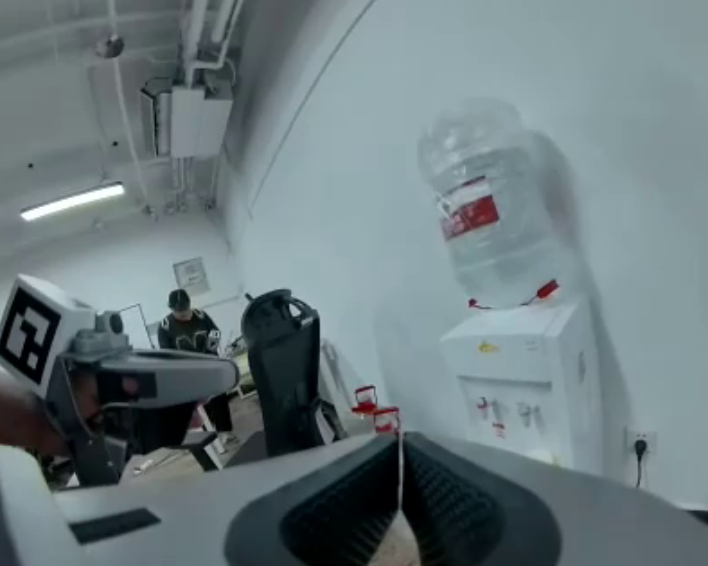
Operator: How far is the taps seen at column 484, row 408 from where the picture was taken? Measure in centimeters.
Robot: 56.8 centimeters.
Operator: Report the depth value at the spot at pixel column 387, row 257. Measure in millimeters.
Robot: 1132 millimeters.
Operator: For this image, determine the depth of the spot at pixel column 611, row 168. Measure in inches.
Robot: 15.9 inches.
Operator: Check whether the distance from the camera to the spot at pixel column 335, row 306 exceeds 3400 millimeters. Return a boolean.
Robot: False
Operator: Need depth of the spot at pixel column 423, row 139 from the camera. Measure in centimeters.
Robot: 58.0 centimeters.
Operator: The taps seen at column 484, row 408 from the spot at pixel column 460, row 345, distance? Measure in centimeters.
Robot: 18.2 centimeters.
